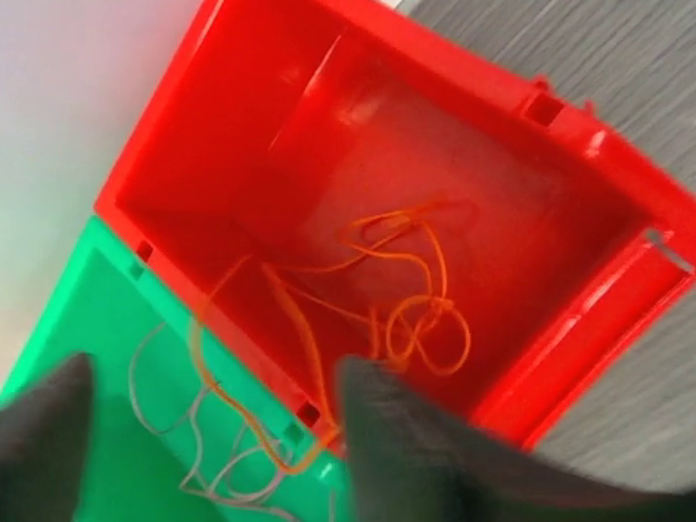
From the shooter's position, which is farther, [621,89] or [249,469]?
[249,469]

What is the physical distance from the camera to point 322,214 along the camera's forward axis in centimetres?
28.7

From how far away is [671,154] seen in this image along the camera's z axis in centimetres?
23.8

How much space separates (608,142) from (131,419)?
25.7 cm

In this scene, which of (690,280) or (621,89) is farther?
(621,89)

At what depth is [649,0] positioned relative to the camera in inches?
9.49

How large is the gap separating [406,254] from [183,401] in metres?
0.136

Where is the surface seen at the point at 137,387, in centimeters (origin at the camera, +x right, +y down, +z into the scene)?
(-11.0, 6.6, 31.8)

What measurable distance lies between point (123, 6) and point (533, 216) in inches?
6.67

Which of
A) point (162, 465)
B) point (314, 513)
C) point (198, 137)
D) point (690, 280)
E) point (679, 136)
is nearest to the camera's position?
point (690, 280)

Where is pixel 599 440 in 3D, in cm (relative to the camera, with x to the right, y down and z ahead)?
(8.9, 6.5, 24.5)

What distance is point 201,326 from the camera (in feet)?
0.730

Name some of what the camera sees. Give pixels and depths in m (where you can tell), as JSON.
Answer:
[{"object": "red bin", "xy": [587, 183]}, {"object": "green bin", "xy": [115, 345], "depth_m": 0.296}, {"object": "single orange cable", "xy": [395, 301]}]

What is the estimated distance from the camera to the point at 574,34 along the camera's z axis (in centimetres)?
25.0

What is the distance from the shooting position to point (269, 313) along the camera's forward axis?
241 mm

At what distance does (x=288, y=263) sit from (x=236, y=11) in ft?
0.363

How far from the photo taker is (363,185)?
280 mm

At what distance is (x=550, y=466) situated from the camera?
0.283 feet
